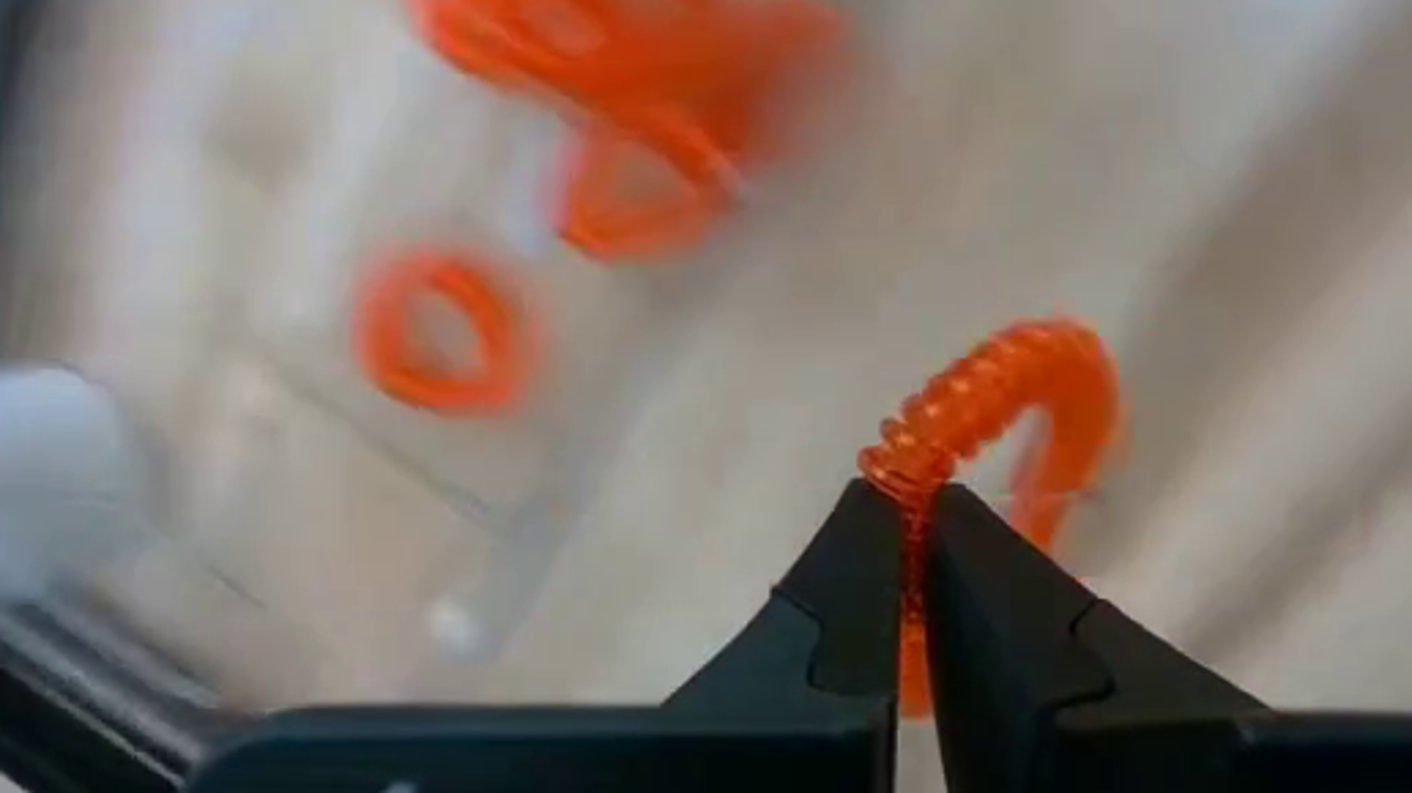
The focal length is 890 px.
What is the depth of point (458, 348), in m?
0.27
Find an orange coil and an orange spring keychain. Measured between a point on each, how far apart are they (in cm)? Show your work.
Orange coil: at (430, 272), depth ≈ 26.6 cm
Orange spring keychain: at (581, 9), depth ≈ 22.7 cm
Gap across the image ≈ 8.5 cm
Depth gap = 26.6 - 22.7 = 3.9 cm
Distance = √(gap across the image² + depth gap²) = √(8.5² + 3.9²) = 9.4 cm
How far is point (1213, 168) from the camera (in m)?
0.21
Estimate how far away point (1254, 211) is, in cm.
21.5
